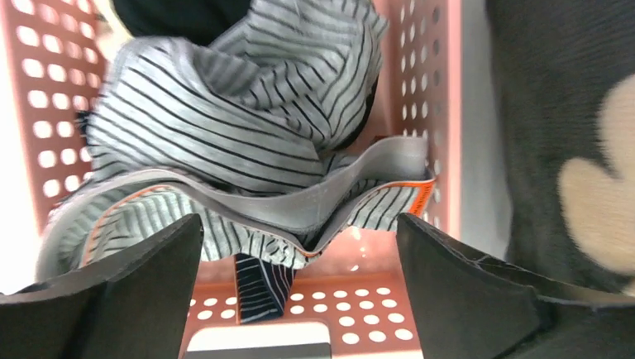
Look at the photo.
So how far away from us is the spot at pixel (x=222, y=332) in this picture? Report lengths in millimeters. 204 millimetres.
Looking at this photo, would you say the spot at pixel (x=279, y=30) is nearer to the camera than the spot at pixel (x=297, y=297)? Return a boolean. True
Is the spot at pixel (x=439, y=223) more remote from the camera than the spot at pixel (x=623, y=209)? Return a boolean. True
